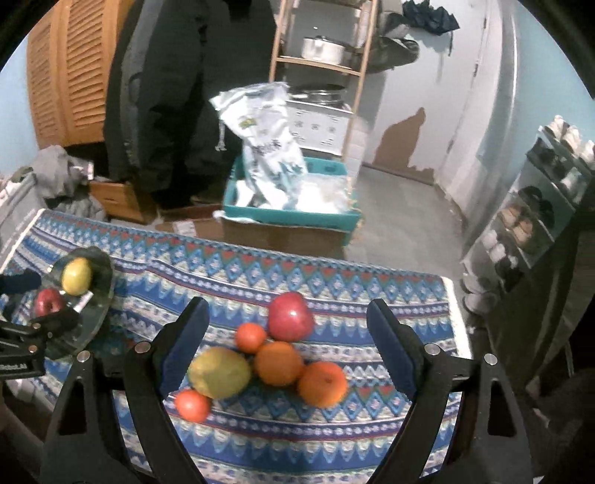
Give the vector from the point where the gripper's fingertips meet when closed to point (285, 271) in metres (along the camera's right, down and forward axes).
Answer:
(-0.006, 0.016, 0.260)

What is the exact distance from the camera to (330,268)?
0.398 metres

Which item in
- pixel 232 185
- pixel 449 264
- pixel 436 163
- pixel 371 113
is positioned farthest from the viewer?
pixel 436 163

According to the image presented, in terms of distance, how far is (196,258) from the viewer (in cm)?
38.3

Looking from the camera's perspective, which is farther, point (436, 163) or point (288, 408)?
point (436, 163)

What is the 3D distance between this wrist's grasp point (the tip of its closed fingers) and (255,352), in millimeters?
196

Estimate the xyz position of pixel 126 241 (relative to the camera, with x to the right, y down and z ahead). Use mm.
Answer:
(-332, 1, 390)

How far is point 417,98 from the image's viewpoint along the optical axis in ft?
3.760

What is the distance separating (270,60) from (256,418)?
3.017ft

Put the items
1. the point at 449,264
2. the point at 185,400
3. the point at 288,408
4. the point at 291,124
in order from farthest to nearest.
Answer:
the point at 449,264 → the point at 291,124 → the point at 288,408 → the point at 185,400

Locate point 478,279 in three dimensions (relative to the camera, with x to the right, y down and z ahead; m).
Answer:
(0.985, 0.202, 0.872)

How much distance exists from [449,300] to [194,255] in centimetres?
49.3

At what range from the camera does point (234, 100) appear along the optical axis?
46.1 cm

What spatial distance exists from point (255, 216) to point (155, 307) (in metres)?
0.319

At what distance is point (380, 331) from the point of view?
0.093m

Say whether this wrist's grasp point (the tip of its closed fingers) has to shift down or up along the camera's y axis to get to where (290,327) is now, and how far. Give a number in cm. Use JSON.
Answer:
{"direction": "down", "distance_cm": 7.6}

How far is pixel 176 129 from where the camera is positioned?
52.7 cm

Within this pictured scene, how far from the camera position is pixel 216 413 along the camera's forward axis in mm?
230

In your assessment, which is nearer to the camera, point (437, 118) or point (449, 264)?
point (449, 264)

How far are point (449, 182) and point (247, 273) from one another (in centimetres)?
174.9

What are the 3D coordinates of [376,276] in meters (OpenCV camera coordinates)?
(0.162, 0.066, 0.395)

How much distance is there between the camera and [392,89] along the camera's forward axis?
45.19 inches

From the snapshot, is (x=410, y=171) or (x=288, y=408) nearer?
(x=288, y=408)

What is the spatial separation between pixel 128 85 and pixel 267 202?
1.760 ft

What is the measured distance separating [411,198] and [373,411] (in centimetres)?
143.8

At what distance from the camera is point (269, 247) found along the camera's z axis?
2.066 ft

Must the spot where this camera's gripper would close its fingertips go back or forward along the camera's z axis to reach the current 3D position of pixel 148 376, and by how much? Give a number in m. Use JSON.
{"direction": "back", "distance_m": 0.074}
